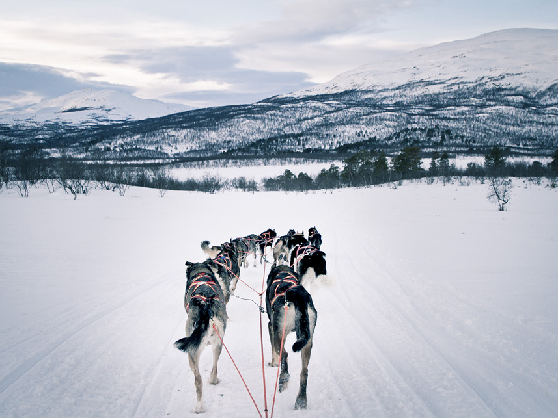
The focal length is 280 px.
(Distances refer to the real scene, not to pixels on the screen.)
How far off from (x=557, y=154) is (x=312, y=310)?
2398 inches

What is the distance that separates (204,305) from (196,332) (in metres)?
0.38

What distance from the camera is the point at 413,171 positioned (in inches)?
2453

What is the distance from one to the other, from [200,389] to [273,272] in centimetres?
220

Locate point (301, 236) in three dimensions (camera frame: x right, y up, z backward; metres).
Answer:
(0.66, -0.82, -8.35)

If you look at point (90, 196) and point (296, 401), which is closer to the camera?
point (296, 401)

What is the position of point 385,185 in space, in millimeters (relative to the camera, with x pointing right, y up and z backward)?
(21112, 4615, -55179)

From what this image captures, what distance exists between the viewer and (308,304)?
11.9 feet

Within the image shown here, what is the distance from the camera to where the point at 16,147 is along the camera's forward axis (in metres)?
49.0

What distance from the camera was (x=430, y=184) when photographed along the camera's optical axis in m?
47.1

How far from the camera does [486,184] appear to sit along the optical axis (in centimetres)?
3775

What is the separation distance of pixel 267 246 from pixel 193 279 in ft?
18.4

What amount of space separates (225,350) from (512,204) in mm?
26698

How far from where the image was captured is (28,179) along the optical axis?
35376mm

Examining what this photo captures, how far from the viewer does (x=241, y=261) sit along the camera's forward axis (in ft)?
28.1

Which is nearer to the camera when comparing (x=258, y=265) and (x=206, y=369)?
(x=206, y=369)

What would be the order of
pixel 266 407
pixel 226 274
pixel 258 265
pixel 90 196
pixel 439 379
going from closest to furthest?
pixel 266 407 < pixel 439 379 < pixel 226 274 < pixel 258 265 < pixel 90 196

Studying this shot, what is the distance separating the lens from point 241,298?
6.74 metres

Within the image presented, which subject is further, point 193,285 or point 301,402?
point 193,285

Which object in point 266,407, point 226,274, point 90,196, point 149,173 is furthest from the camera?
point 149,173

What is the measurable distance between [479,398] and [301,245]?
15.1ft

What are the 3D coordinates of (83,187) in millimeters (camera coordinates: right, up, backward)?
(-21808, 2381, -31041)

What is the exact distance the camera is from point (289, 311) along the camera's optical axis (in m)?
3.53
